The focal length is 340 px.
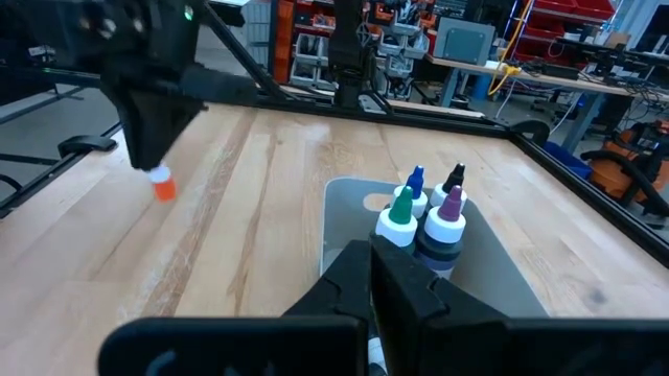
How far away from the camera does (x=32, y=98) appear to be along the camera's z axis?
2500 mm

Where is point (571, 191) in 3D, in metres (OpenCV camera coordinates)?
(0.383, 0.003, 0.548)

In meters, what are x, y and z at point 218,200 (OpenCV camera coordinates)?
(-0.135, 0.011, 0.388)

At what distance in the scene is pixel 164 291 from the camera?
27.1 centimetres

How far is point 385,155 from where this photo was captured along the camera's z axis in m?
0.561

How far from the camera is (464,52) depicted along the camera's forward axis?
2.101 metres

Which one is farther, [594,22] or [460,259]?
[594,22]

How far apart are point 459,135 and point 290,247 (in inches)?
19.59

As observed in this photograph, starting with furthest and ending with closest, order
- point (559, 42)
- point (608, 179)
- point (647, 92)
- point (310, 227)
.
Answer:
point (559, 42), point (647, 92), point (608, 179), point (310, 227)

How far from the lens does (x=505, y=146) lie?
0.684 meters

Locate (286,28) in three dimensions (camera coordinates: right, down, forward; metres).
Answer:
(-0.327, -1.065, 2.224)

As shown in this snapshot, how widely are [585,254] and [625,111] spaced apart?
379.2cm

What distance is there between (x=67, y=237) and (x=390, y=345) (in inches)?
13.39

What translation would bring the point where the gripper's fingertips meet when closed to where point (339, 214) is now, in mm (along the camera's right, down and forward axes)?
(-8, 4, 206)

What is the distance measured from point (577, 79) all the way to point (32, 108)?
147.16 inches

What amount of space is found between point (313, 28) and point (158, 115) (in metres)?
2.026

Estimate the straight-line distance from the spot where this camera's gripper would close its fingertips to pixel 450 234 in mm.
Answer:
149

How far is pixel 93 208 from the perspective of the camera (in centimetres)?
34.2

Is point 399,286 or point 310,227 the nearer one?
point 399,286

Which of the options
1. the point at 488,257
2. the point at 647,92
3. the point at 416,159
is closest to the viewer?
the point at 488,257

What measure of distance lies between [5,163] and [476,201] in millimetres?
2339

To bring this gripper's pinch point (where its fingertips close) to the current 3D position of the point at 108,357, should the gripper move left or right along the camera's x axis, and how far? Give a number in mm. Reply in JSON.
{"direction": "left", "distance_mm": 35}

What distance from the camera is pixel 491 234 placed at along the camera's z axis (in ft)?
0.889

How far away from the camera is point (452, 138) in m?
0.675

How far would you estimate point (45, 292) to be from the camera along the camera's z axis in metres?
0.254

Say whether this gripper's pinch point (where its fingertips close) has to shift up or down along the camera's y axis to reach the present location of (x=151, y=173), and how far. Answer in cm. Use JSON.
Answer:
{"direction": "up", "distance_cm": 3.3}
